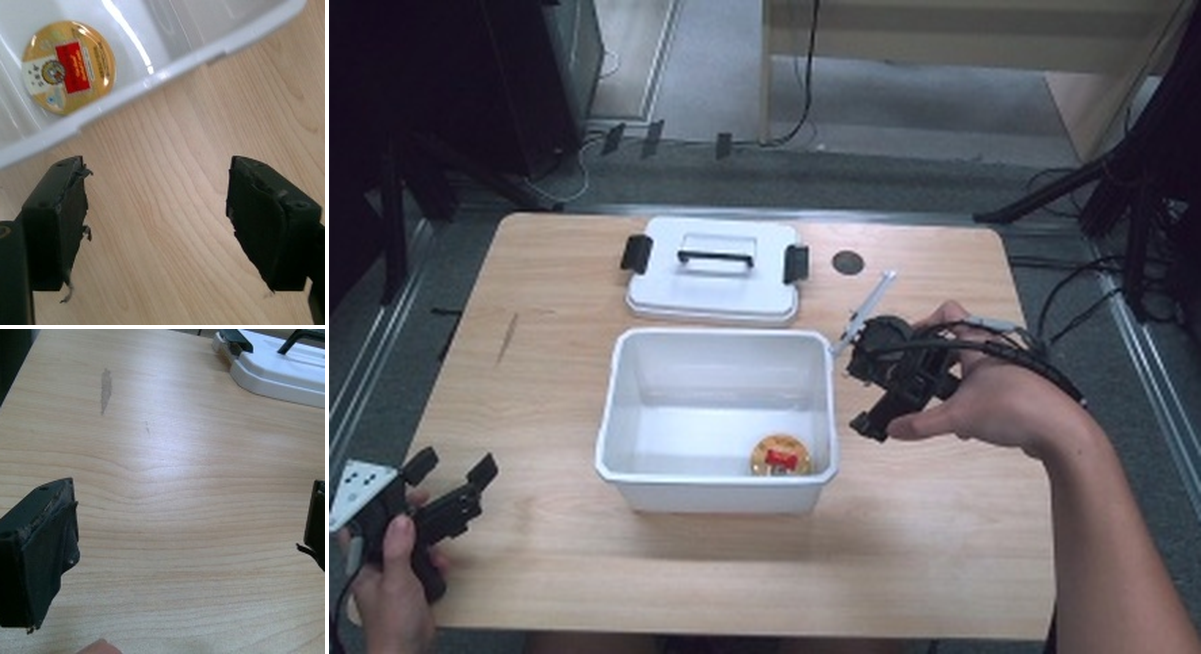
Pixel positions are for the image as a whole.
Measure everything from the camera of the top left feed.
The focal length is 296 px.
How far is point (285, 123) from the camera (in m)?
0.262
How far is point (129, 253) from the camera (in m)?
0.259
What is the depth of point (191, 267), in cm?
26.4
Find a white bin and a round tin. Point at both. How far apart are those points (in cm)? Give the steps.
White bin: pixel (2, 159), depth ~ 24.2 cm
Round tin: pixel (66, 65), depth ~ 21.9 cm
Gap in the image plane ~ 9.1 cm
Depth gap = 24.2 - 21.9 = 2.3 cm
Straight-line distance = sqrt(gap in the image plane**2 + depth gap**2) = sqrt(9.1**2 + 2.3**2) = 9.4 cm
